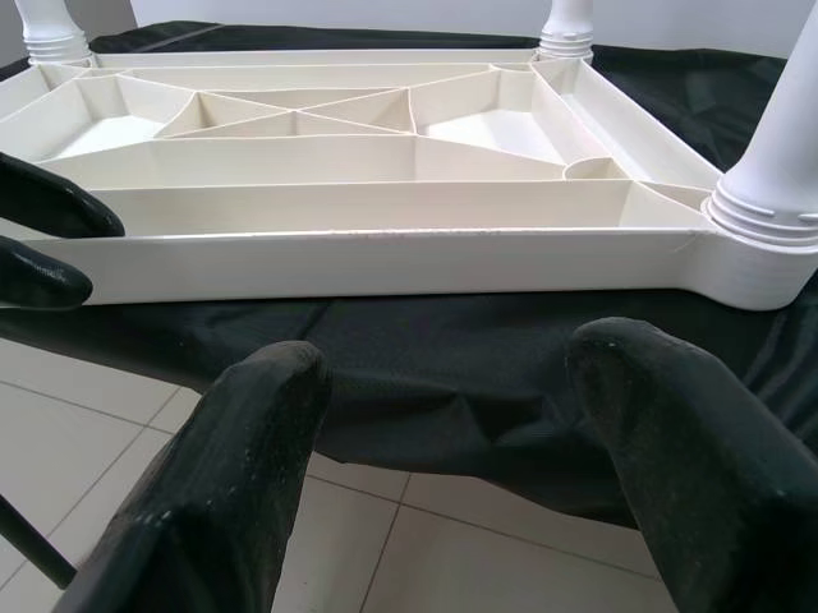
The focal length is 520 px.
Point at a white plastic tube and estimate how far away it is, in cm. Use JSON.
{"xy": [566, 37], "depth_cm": 46.2}
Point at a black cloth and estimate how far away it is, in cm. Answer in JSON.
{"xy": [453, 383], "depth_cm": 20.1}
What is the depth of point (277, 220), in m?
0.258
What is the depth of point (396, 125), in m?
0.392
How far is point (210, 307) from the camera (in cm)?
23.9
